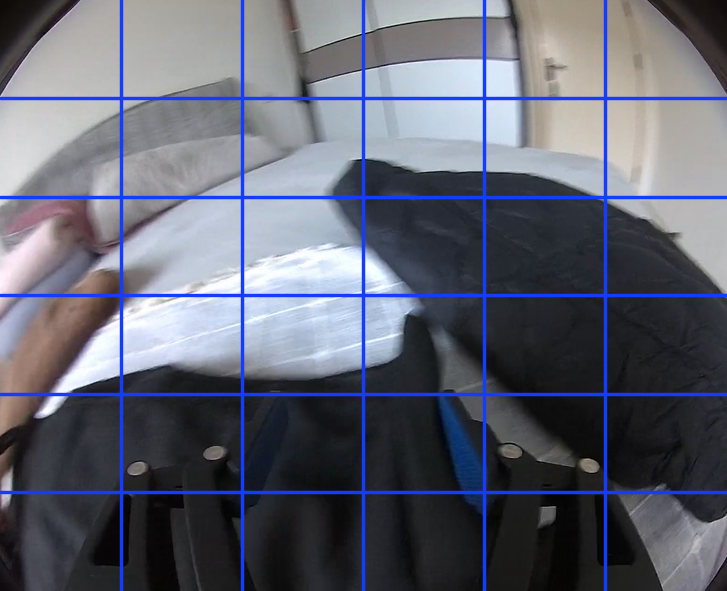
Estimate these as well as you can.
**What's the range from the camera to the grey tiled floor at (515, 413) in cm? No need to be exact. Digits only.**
16

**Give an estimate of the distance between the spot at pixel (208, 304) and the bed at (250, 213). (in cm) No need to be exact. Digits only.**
31

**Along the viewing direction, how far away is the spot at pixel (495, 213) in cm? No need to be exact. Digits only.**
28

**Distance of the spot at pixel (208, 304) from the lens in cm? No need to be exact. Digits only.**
32

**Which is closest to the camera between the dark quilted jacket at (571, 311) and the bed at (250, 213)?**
dark quilted jacket

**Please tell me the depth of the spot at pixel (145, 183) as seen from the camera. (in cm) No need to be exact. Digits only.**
80

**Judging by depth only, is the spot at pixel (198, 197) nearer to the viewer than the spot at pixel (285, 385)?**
No

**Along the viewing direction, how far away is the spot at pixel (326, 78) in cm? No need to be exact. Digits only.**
161

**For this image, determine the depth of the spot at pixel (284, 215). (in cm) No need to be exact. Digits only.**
51

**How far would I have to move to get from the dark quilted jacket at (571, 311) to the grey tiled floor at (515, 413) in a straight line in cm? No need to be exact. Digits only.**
8

